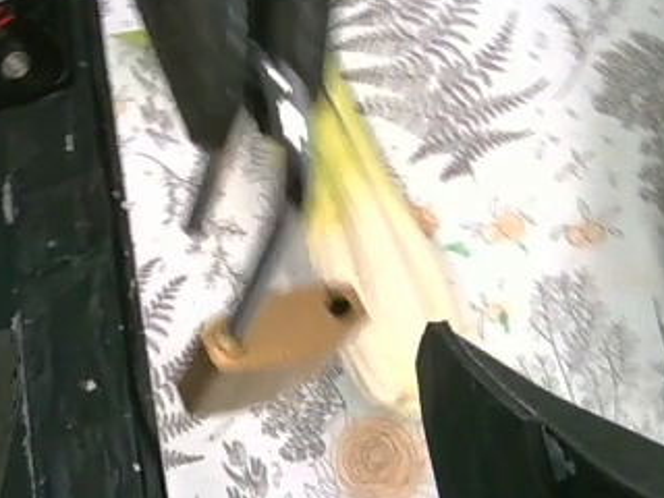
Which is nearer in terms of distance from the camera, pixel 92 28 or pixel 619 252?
pixel 619 252

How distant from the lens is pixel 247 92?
10.0 cm

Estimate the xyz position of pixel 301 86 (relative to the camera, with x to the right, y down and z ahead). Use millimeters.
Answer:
(-4, -20, 100)

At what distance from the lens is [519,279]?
0.40 metres

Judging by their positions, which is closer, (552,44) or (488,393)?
(488,393)

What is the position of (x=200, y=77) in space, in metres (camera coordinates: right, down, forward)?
(-0.016, -0.020, 0.095)

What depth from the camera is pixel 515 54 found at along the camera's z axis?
428 millimetres

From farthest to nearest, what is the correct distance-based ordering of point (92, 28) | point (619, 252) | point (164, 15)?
point (92, 28), point (619, 252), point (164, 15)

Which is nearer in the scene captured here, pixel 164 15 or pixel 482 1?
pixel 164 15

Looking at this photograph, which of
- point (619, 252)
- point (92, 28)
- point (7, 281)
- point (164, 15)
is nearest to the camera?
point (164, 15)

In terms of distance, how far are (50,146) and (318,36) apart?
422 mm

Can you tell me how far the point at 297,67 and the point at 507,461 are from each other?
57 millimetres

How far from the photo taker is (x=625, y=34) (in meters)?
0.42

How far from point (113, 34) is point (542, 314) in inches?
11.84

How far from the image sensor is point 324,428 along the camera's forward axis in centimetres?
39.7

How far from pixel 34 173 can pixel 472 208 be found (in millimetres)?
260

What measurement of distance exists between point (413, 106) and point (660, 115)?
11.6 centimetres

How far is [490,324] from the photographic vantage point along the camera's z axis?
0.39 meters

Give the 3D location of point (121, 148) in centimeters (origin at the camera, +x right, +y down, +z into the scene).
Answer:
(-12.3, -5.9, 46.7)

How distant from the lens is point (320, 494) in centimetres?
38.9

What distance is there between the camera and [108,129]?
47.8cm

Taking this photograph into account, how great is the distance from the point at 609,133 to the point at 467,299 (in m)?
0.10

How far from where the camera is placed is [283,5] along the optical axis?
0.10 meters
